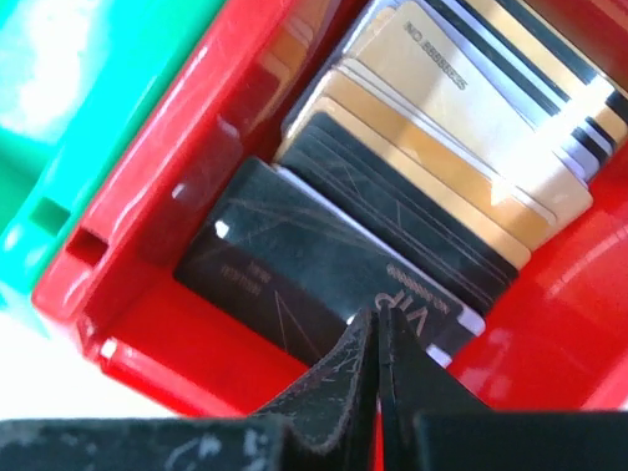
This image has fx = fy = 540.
Let me know the depth of point x=231, y=19. I need it in inches. Reply in plain English. That's 4.1 inches.
Let me know the depth of point x=384, y=114. I need it in inches. Reply in plain English. That's 6.4 inches.
Let me know the depth of point x=439, y=207. I need it in inches. Reply in plain English. That's 6.7 inches.
Let me know the depth of point x=77, y=212. I need it in inches. Reply in plain English. That's 4.5 inches.
